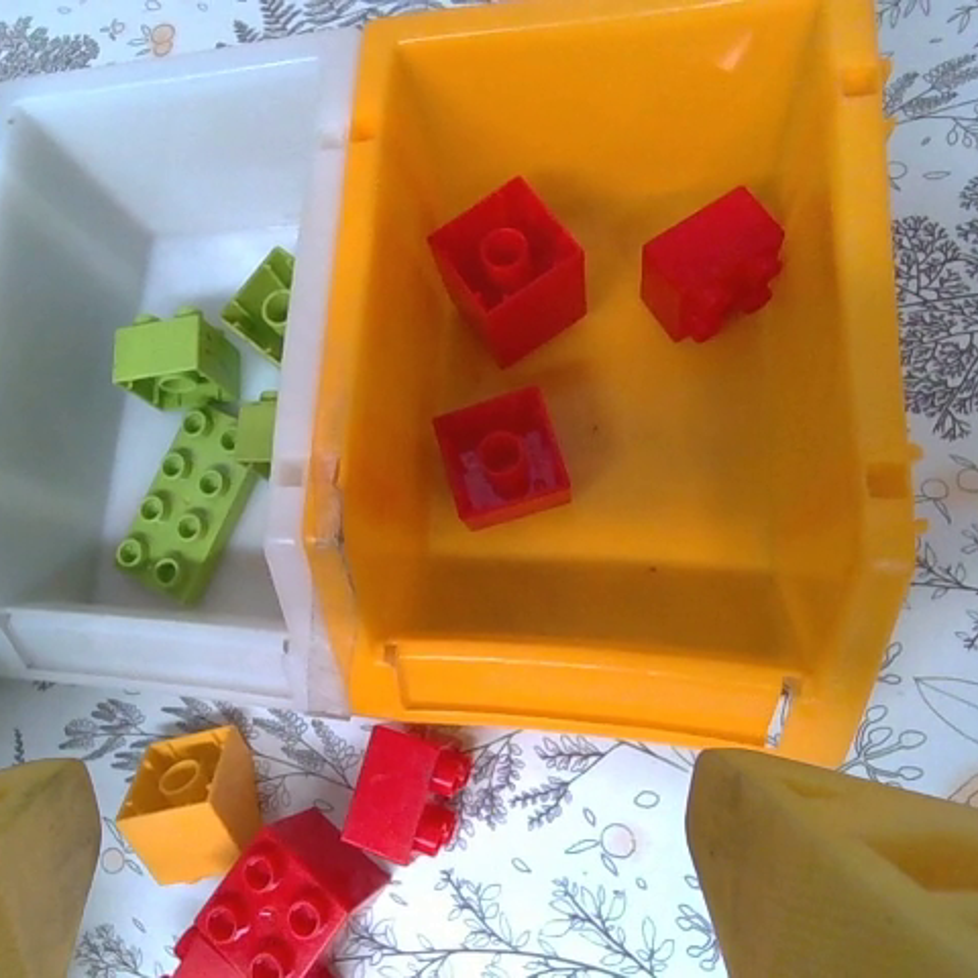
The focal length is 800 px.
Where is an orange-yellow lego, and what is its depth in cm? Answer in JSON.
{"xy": [190, 801], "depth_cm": 23.3}
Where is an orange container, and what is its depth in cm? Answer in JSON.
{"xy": [622, 683], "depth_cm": 18.8}
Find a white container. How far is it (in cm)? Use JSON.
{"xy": [115, 184], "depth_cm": 27.3}
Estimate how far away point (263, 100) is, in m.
0.23
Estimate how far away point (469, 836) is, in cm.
22.9
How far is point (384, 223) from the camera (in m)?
0.20
